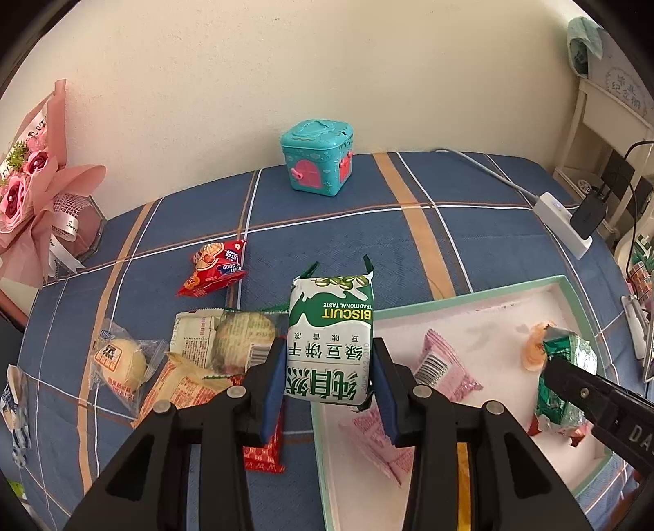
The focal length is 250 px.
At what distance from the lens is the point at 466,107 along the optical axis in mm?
313

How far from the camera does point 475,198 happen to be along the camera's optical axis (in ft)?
0.984

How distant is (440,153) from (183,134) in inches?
17.60

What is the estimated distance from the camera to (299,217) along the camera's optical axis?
0.300 m

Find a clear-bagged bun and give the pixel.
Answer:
[121, 364]

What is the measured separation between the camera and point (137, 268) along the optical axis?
28.5 centimetres

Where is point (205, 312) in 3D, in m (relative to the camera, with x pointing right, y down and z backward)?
(-0.117, 0.030, -0.222)

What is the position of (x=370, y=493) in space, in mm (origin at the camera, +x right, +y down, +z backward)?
(34, 160, -136)

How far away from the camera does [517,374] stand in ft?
0.556

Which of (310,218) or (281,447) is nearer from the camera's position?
(281,447)

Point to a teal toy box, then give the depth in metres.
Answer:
[317, 163], 0.282 metres

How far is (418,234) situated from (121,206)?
1.803 feet

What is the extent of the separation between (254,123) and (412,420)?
411mm

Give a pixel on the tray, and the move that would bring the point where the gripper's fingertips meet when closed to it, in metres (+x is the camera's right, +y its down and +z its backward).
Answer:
(472, 298), offset (0.130, -0.019, -0.065)

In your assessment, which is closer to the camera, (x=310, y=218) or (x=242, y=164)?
(x=310, y=218)

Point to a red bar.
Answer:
(266,449)

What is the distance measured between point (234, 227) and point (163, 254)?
0.364 feet

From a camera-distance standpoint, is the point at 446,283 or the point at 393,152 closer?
the point at 446,283

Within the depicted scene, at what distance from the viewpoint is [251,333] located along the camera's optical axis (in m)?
0.192

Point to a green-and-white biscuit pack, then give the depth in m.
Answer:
[330, 339], 0.110 m

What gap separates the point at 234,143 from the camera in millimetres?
344

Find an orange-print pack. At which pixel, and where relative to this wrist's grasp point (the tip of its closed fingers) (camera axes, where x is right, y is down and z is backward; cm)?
(184, 390), offset (-10.9, 5.0, -2.8)

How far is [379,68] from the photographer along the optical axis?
10.57 inches
